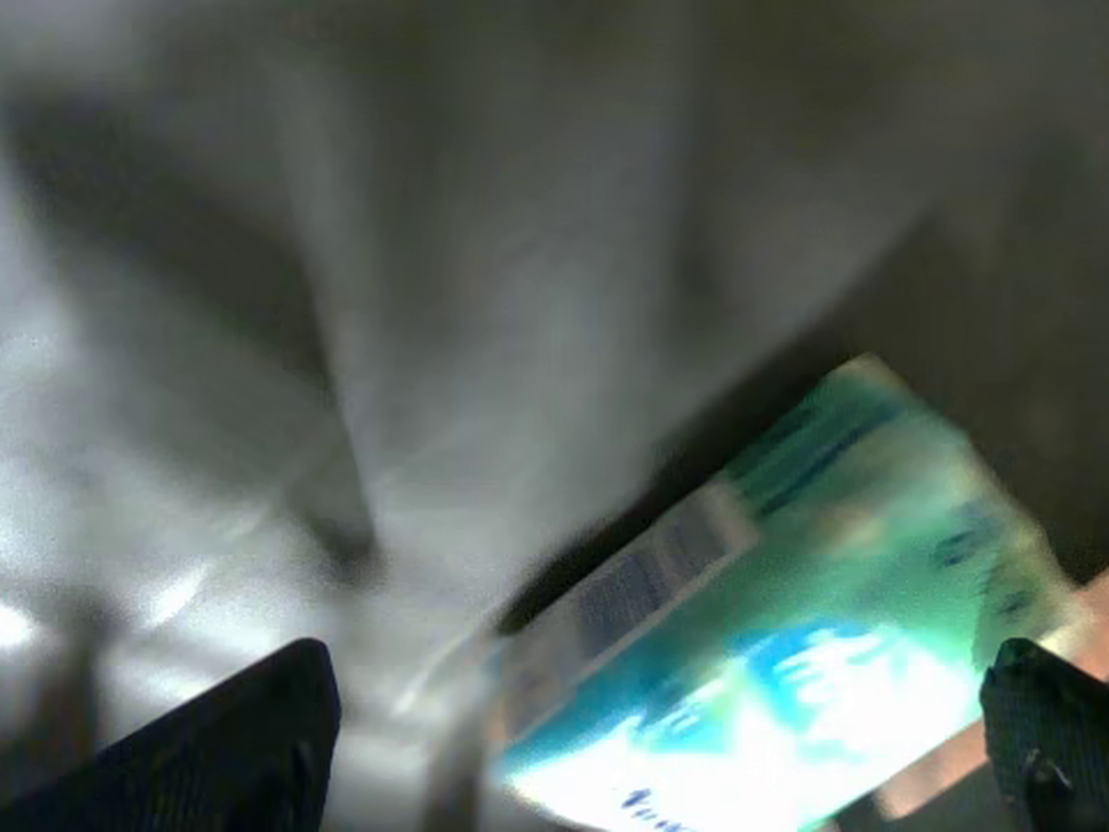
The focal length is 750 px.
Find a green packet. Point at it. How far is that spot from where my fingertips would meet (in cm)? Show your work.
Where the fingertips would meet: pixel (646, 683), depth ≈ 9.5 cm
Green packet: pixel (754, 666), depth ≈ 9.2 cm
Ahead = object depth - fingertip depth = 9.2 - 9.5 = -0.3 cm
Right of the fingertips ≈ 1.3 cm
Down from the fingertips ≈ -0.3 cm
Distance = √(ahead² + right² + down²) = √((-0.3)² + 1.3² + (-0.3)²) = 1.4 cm
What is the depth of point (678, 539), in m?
0.102
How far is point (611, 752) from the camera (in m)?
0.096
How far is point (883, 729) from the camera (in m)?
0.103
